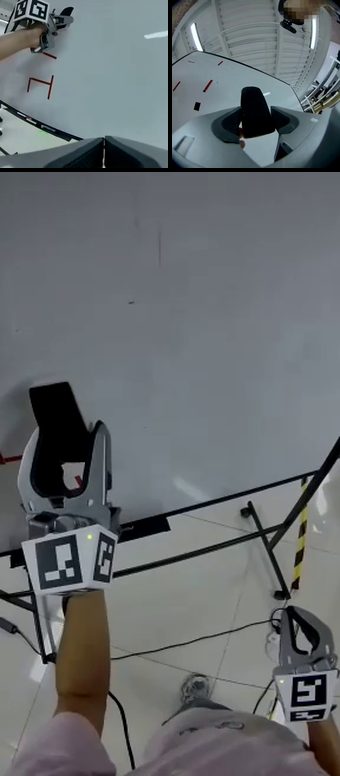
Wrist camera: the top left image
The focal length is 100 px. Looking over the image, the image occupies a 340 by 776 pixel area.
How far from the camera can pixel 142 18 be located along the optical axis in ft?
1.270

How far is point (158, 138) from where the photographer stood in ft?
1.223

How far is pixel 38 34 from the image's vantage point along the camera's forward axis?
0.295 m

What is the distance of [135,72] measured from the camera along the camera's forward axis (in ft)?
1.323

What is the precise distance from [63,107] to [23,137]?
1.596 m

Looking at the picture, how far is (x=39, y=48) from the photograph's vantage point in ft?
1.087

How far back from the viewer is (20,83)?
1.880 feet

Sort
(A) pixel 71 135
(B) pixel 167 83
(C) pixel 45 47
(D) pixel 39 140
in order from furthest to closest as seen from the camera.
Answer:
1. (D) pixel 39 140
2. (A) pixel 71 135
3. (B) pixel 167 83
4. (C) pixel 45 47

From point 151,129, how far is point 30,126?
1702 millimetres

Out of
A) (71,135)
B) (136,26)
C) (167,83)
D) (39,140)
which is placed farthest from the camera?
(39,140)

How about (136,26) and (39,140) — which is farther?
(39,140)

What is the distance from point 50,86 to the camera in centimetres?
51.5

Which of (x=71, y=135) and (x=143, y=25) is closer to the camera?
(x=143, y=25)

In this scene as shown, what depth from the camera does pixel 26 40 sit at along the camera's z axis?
11.00 inches

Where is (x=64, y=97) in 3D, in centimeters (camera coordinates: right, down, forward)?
(-9.4, 6.3, 49.5)

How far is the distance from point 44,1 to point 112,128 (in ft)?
1.754

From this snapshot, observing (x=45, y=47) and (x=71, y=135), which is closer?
(x=45, y=47)

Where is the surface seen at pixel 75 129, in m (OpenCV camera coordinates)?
(-0.046, 0.224, 0.483)

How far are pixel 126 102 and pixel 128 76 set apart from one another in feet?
0.366

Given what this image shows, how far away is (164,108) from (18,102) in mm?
787

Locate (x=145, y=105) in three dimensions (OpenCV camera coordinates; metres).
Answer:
(0.268, 0.096, 0.392)

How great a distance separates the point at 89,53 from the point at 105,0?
0.978ft

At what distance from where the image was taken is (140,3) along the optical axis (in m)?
0.386
